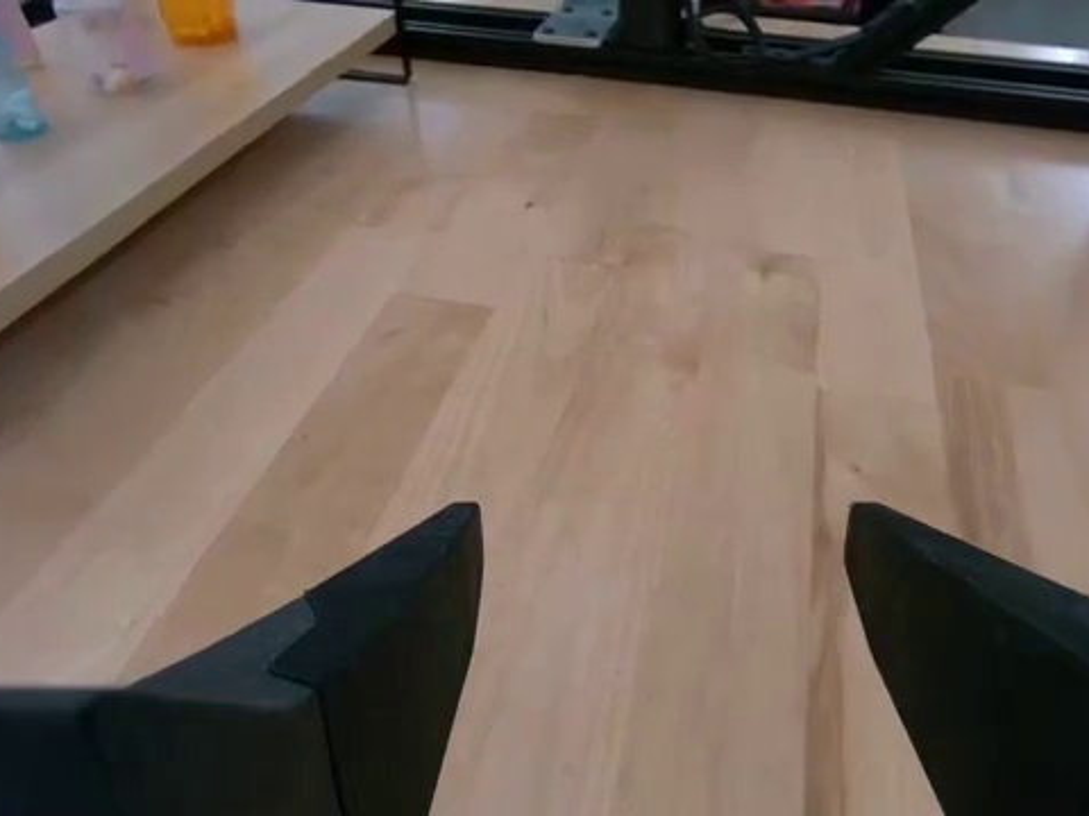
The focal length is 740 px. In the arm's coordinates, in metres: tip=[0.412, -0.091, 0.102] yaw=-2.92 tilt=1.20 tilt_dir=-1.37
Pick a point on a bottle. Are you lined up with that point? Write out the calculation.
Bottle: at (26, 125)
Going straight down, the gripper lands: below the image
Error right in the image: about -0.269 m
Error up in the image: about 0.271 m
Image right, in the arm's axes = (cos(yaw), sin(yaw)) = (cos(-2.92), sin(-2.92)) = (-0.976, -0.220)
Image up, in the arm's axes = (-sin(yaw), cos(yaw)) = (0.220, -0.976)
Move = error right * image right + error up * image up = -0.269 * (-0.976, -0.220) + 0.271 * (0.220, -0.976) = (0.322, -0.205) m
New position = tip + move = (0.412, -0.091) + (0.322, -0.205) = (0.734, -0.296) m
Length of the move = sqrt(0.322^2 + (-0.205)^2) = 0.382 m
Lined up (within 0.02 m)? 0.382 >= 0.02, so no
